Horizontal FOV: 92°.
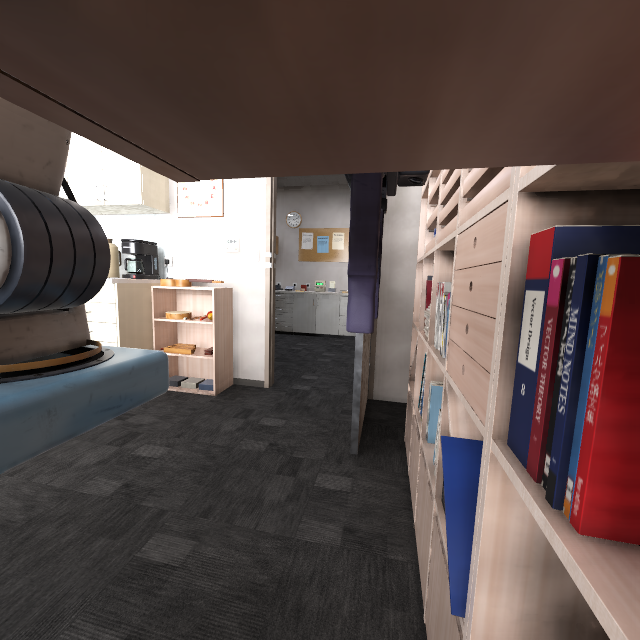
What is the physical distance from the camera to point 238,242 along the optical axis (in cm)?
255.6

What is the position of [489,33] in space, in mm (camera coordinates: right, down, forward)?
(25, -43, 46)

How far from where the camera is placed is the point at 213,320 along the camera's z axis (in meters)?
2.372

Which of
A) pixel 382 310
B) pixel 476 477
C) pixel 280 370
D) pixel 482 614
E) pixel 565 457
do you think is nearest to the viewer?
pixel 565 457

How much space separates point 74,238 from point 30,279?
0.050 metres

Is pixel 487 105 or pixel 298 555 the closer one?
pixel 487 105

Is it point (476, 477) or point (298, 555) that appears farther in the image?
point (298, 555)

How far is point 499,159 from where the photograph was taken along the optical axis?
90mm

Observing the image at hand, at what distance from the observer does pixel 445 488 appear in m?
0.607

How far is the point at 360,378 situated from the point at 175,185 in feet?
7.595

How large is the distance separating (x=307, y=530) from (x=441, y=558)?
2.023 feet

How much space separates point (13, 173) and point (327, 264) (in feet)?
17.837

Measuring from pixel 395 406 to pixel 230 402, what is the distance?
1265mm

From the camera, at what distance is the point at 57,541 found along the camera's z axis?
3.519ft

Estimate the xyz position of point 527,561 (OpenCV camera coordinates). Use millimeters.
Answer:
(295, 343, 433)

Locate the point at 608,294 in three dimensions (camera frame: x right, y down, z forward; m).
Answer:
(0.229, -0.020, 0.243)

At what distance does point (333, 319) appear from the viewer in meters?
5.073

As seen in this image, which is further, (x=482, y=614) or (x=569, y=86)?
(x=482, y=614)

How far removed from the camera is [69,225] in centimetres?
26.0

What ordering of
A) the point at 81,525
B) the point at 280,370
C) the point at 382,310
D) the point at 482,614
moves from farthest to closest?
the point at 280,370, the point at 382,310, the point at 81,525, the point at 482,614

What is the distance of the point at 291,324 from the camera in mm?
5241

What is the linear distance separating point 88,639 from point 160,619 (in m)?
0.167

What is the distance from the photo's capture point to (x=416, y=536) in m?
1.111
